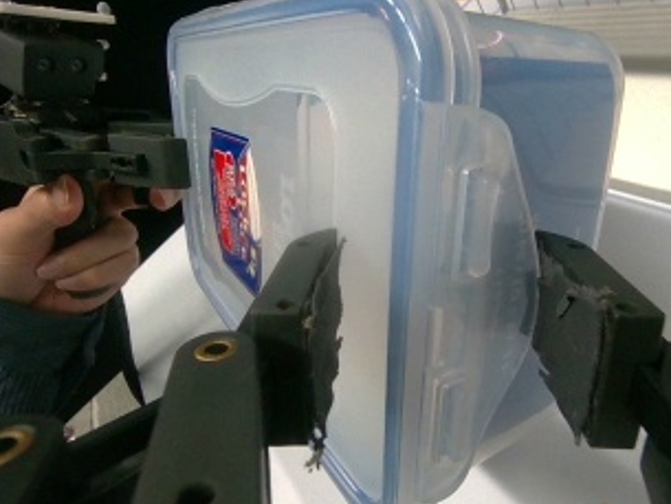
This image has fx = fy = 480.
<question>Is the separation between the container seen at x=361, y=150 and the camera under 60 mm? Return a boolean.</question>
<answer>False</answer>
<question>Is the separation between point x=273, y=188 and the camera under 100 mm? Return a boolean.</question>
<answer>False</answer>
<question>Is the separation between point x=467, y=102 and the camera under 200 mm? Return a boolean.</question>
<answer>True</answer>
